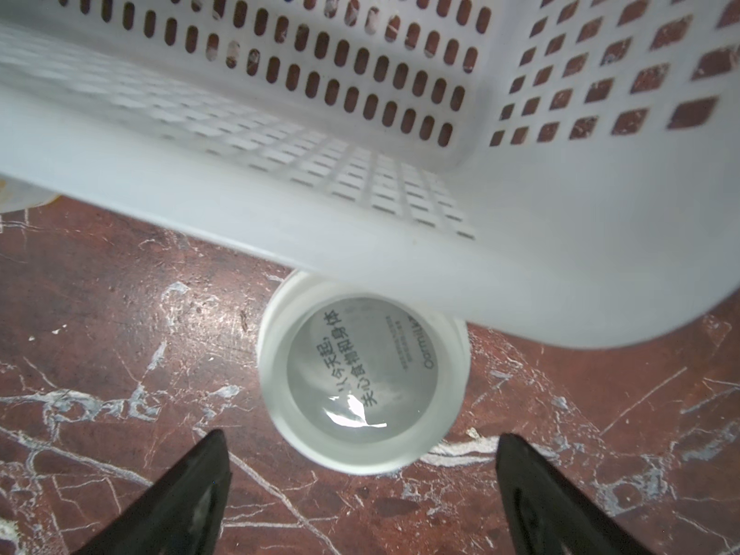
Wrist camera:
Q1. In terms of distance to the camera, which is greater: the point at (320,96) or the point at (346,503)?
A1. point at (346,503)

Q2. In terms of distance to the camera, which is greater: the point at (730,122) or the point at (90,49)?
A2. point at (90,49)

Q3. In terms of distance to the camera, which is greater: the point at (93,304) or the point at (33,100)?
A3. point at (93,304)

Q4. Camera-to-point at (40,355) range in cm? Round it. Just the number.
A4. 18

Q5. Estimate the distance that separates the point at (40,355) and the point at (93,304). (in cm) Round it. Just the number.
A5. 5

